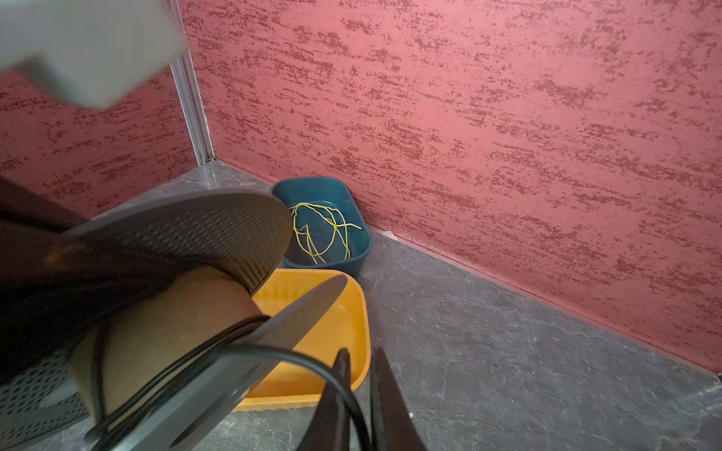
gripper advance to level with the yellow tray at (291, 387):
139 millimetres
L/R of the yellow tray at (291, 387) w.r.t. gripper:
Left
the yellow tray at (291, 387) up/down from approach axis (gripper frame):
Down by 240 millimetres
